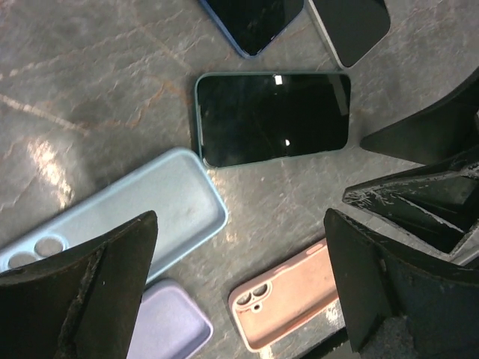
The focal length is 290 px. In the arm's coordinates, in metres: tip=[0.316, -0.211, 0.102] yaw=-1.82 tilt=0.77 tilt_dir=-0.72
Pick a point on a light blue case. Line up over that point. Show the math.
Light blue case: at (172, 186)
Spot straight below the gripper: (195, 183)
Offset right in the image: about -0.017 m
Offset up in the image: about 0.000 m
Image right, in the arm's axes = (cos(yaw), sin(yaw)) = (cos(-1.82), sin(-1.82)) = (-0.247, -0.969)
Image up, in the arm's axes = (-sin(yaw), cos(yaw)) = (0.969, -0.247)
Move = offset right * image right + offset up * image up = -0.017 * (-0.247, -0.969) + 0.000 * (0.969, -0.247) = (0.004, 0.016) m
Target = tip + move = (0.316, -0.211) + (0.004, 0.016) = (0.320, -0.195) m
Distance to move = sqrt(0.004^2 + 0.016^2) = 0.016 m
Lined up already (within 0.02 m)? 0.016 < 0.02, so yes
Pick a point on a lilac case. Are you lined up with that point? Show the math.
Lilac case: at (172, 328)
Spot straight below the gripper: (195, 183)
Offset right in the image: about -0.024 m
Offset up in the image: about -0.126 m
Image right, in the arm's axes = (cos(yaw), sin(yaw)) = (cos(-1.82), sin(-1.82)) = (-0.247, -0.969)
Image up, in the arm's axes = (-sin(yaw), cos(yaw)) = (0.969, -0.247)
Move = offset right * image right + offset up * image up = -0.024 * (-0.247, -0.969) + (-0.126) * (0.969, -0.247) = (-0.116, 0.054) m
Target = tip + move = (0.316, -0.211) + (-0.116, 0.054) = (0.200, -0.157) m
Distance to move = sqrt((-0.116)^2 + 0.054^2) = 0.128 m
Lined up (within 0.02 m)? 0.128 >= 0.02, so no
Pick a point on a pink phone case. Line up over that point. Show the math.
Pink phone case: at (283, 298)
Spot straight below the gripper: (195, 183)
Offset right in the image: about 0.088 m
Offset up in the image: about -0.129 m
Image right, in the arm's axes = (cos(yaw), sin(yaw)) = (cos(-1.82), sin(-1.82)) = (-0.247, -0.969)
Image up, in the arm's axes = (-sin(yaw), cos(yaw)) = (0.969, -0.247)
Move = offset right * image right + offset up * image up = 0.088 * (-0.247, -0.969) + (-0.129) * (0.969, -0.247) = (-0.147, -0.053) m
Target = tip + move = (0.316, -0.211) + (-0.147, -0.053) = (0.169, -0.264) m
Distance to move = sqrt((-0.147)^2 + (-0.053)^2) = 0.156 m
Lined up already (within 0.02 m)? 0.156 >= 0.02, so no
